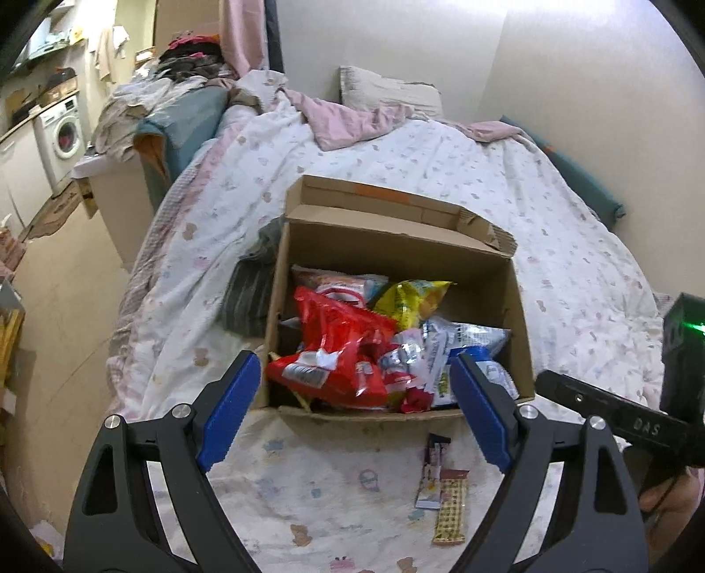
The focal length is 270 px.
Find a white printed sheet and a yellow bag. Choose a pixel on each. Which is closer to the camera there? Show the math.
White printed sheet: at (485, 176), depth ≈ 77.4 cm
Yellow bag: at (410, 298), depth ≈ 29.6 cm
Compare the depths: 29.6 < 77.4
Closer: yellow bag
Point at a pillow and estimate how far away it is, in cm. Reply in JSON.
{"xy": [388, 91], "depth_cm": 122.5}
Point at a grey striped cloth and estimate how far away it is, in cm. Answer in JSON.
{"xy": [251, 291], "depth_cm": 31.9}
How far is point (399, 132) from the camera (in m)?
0.820
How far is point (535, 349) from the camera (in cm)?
36.9
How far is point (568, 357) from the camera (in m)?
0.355
